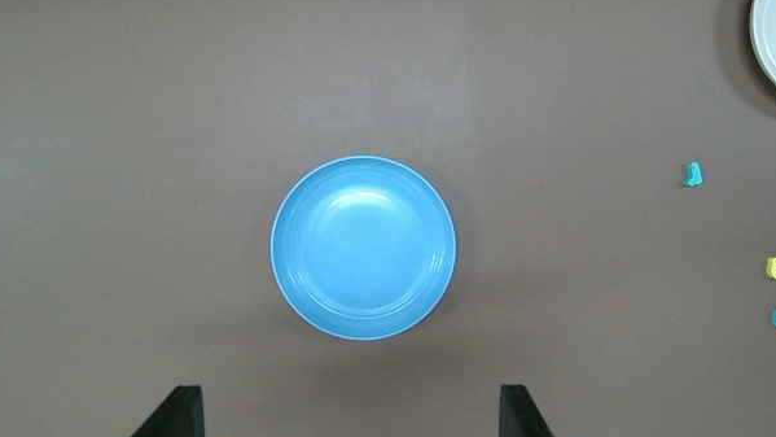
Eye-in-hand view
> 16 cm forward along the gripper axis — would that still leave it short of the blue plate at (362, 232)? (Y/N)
Y
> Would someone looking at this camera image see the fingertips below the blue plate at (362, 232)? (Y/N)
Y
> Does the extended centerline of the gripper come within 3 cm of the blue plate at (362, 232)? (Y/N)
Y
